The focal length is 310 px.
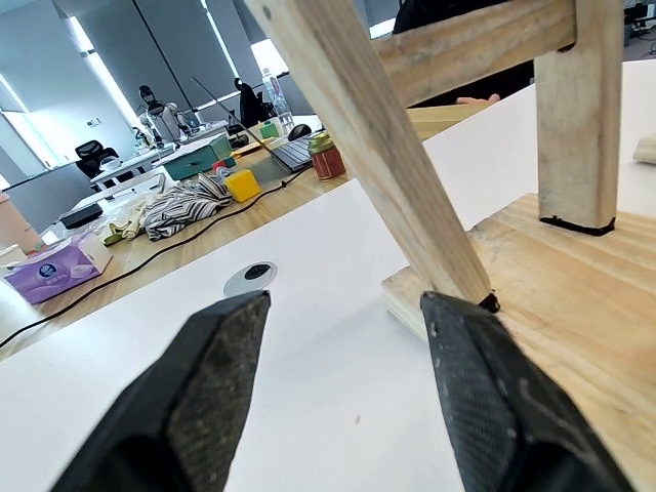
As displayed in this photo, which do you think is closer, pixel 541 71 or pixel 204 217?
pixel 541 71

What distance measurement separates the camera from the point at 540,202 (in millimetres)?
202

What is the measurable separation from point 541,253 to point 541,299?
1.56 inches

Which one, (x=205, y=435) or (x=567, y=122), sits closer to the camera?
(x=205, y=435)

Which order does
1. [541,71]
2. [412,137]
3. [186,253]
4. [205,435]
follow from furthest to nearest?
[186,253]
[541,71]
[412,137]
[205,435]

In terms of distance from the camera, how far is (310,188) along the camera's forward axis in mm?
552

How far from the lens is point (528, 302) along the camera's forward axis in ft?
0.532

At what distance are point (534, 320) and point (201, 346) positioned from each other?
0.156m

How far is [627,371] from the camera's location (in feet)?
0.397

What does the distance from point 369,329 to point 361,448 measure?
79 millimetres

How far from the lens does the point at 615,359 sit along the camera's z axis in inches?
4.97

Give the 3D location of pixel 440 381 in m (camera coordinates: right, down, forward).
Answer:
(0.028, 0.031, 0.086)

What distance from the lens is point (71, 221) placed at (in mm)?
927

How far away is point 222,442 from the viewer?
2.65 inches

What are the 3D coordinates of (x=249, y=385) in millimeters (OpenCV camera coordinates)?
(-24, 32, 85)

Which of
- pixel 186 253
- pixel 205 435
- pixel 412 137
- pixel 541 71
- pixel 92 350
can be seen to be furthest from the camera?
pixel 186 253

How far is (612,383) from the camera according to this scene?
0.120 metres

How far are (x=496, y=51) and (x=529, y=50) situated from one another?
0.019 meters

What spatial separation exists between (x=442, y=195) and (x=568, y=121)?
0.099 meters

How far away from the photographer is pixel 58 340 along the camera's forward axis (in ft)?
1.174

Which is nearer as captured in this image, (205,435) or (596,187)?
(205,435)

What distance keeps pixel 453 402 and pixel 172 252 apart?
53.0 centimetres

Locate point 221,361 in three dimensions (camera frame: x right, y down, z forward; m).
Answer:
(-0.025, 0.020, 0.068)
